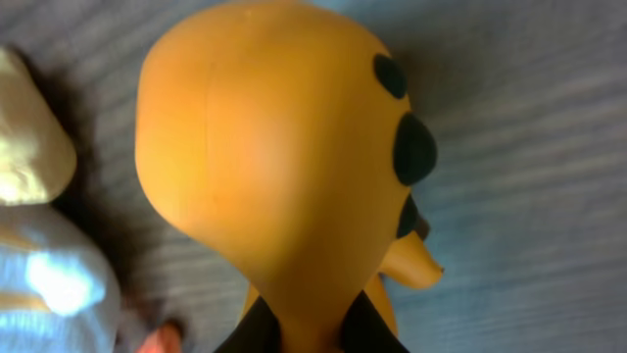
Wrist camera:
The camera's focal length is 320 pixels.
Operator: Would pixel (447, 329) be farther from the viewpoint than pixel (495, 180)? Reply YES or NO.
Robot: YES
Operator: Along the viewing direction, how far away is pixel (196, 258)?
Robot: 5.6 inches
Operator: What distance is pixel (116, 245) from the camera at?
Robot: 5.8 inches
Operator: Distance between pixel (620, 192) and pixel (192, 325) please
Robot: 7.4 inches
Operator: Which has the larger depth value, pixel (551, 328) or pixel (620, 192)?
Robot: Pixel (551, 328)
